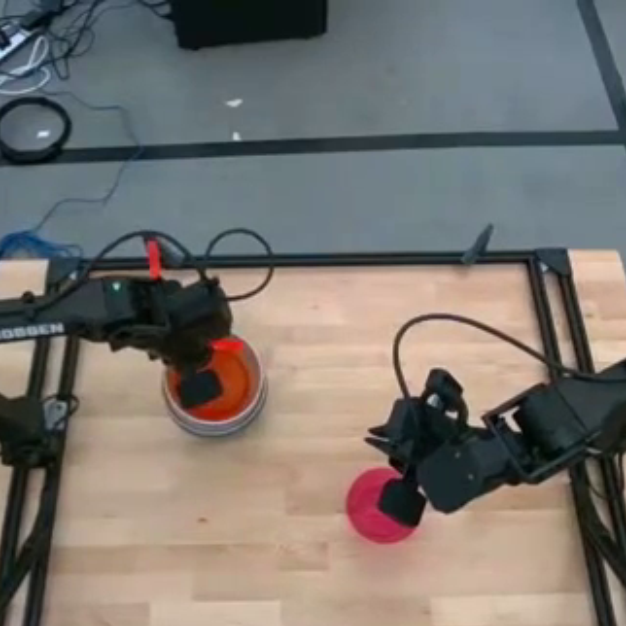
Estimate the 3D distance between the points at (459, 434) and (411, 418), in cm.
5.8
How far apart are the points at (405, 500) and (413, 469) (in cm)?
4.5
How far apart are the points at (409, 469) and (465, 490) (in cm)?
13.4
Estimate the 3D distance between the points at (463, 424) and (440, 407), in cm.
6.4
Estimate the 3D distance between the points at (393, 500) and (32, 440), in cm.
55.1
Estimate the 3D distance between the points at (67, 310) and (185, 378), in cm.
21.0
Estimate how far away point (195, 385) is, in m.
0.856
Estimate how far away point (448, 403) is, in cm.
73.2
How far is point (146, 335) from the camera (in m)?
0.732
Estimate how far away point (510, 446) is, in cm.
60.0
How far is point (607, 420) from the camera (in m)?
0.589
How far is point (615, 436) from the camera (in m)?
0.883
